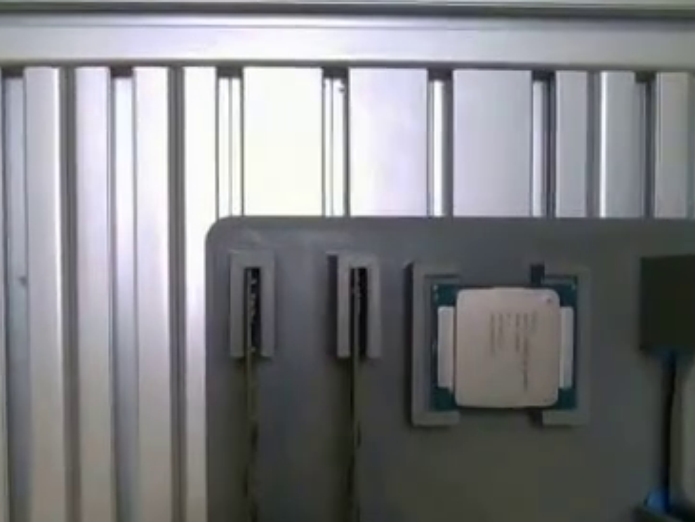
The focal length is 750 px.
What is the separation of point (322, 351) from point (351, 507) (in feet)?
0.192

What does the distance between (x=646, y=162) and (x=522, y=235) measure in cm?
6.2

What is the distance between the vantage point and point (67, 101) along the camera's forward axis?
0.277 meters

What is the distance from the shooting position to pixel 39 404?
267mm

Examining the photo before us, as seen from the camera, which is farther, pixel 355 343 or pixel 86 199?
pixel 86 199

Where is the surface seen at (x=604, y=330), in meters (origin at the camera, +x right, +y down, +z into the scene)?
(0.095, 0.027, 0.290)

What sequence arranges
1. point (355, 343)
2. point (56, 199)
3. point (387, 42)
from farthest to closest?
point (387, 42)
point (56, 199)
point (355, 343)

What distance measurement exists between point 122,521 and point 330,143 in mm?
164

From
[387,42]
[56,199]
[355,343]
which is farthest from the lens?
[387,42]

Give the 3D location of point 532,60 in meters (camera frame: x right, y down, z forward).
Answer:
(0.069, -0.076, 0.301)

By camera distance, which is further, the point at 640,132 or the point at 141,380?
the point at 640,132

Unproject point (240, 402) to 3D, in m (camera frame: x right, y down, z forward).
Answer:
(-0.039, 0.052, 0.270)

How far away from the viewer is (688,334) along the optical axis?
0.262 m

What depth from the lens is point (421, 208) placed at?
29.0cm

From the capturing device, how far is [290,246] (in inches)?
10.84

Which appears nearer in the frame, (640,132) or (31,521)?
(31,521)

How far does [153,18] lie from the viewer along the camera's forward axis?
0.282 metres

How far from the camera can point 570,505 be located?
0.935ft

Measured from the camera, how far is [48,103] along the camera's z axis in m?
0.273

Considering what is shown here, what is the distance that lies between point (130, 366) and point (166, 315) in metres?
0.024

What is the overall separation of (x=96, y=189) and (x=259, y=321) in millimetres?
83

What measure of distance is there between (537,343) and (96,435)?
0.165m

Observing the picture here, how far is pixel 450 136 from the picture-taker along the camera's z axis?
0.972 feet
